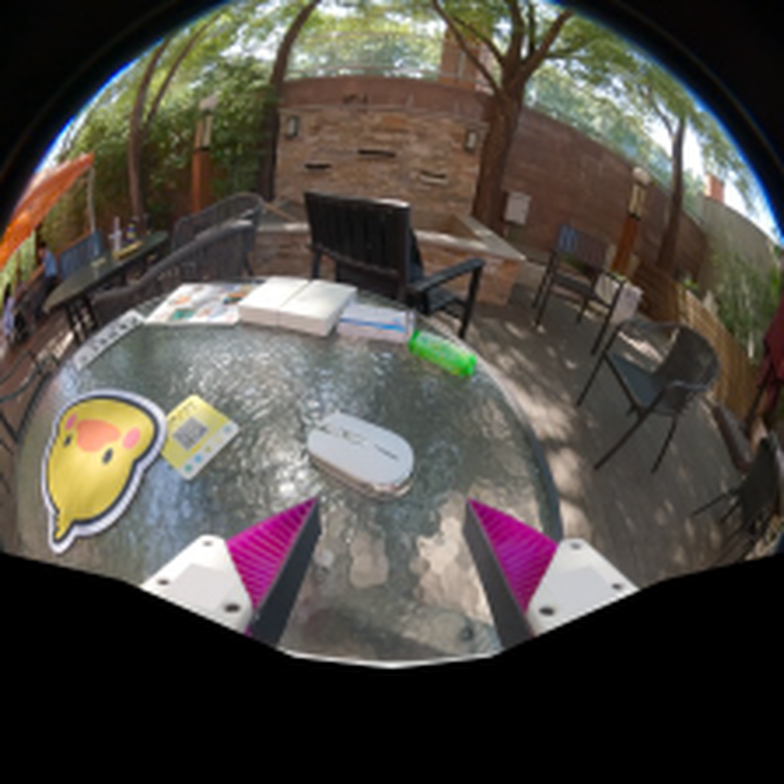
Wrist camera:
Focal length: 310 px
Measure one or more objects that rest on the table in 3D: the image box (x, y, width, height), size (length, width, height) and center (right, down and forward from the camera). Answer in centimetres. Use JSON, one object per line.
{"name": "white oval case", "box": [308, 413, 105, 84], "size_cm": [9.4, 5.6, 1.9], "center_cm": [-2.6, 5.8, 26.4]}

